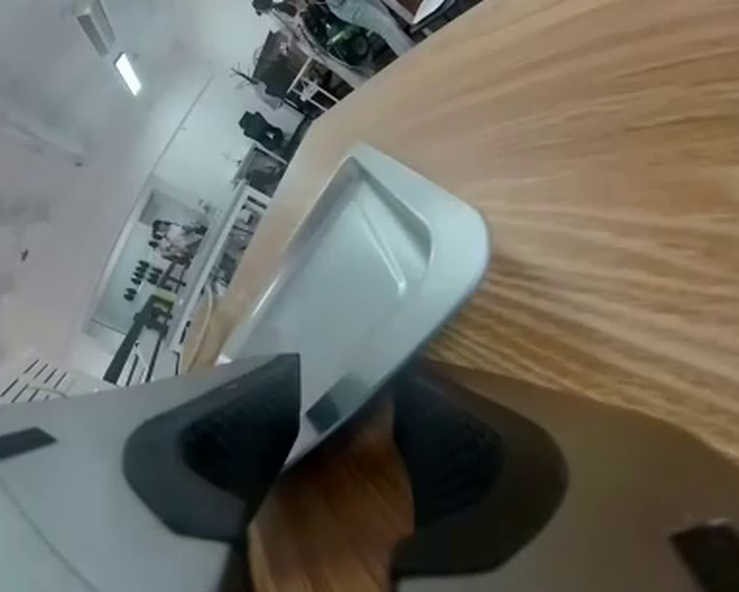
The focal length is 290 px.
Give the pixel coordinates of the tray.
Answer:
(353,256)

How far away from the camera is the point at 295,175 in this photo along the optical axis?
431 mm

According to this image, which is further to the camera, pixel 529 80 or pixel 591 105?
pixel 529 80

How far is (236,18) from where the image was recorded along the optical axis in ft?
8.101

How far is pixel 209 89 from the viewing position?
383.2 centimetres

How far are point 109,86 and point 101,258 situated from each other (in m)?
3.057

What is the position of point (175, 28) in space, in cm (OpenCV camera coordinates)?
(-319.8, -414.7, 279.9)

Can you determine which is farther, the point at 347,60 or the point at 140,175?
the point at 140,175

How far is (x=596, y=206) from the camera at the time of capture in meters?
0.070

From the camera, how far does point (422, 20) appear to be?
1096 millimetres

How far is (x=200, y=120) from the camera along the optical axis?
4.008m

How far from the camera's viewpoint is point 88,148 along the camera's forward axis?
3.257 m

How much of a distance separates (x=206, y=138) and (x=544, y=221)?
573.0 cm

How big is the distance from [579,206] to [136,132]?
19.655 ft

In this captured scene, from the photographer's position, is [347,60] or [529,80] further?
[347,60]

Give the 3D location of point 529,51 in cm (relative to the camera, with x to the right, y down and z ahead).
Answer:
(8.2, -11.2, 10.0)

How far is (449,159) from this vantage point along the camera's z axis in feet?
0.428

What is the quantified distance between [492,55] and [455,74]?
2.9 centimetres
